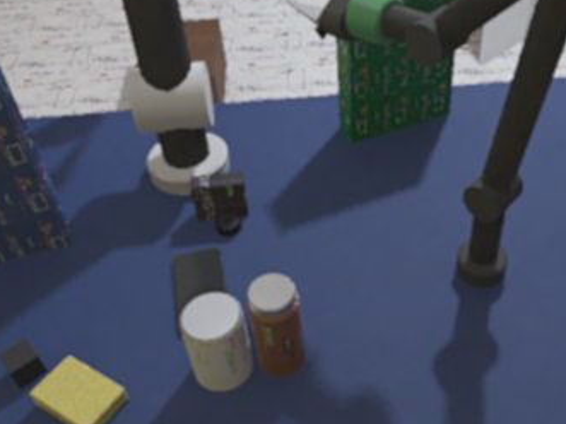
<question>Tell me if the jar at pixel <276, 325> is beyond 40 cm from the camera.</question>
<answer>Yes</answer>
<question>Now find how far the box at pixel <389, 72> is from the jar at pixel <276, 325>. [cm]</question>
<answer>About 53 cm.</answer>
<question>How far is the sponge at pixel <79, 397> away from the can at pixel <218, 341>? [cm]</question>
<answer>Approximately 19 cm.</answer>
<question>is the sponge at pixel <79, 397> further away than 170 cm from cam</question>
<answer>No</answer>
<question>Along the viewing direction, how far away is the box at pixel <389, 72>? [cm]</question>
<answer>Estimated at 111 cm.</answer>
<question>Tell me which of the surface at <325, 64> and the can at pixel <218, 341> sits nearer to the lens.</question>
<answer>The can at pixel <218, 341> is nearer.</answer>
